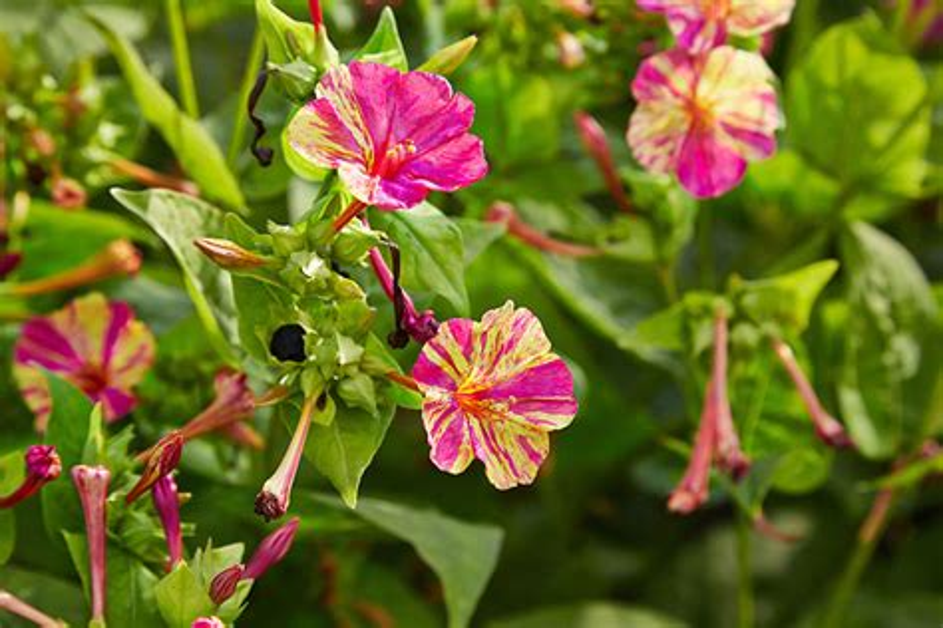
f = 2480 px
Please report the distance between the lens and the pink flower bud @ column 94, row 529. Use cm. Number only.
44.3

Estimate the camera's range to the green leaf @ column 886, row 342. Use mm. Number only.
587

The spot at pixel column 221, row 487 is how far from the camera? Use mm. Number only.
519

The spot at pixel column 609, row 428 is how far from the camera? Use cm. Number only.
62.3

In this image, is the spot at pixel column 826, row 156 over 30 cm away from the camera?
Yes.

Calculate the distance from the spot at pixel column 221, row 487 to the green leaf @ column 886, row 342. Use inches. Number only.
6.6

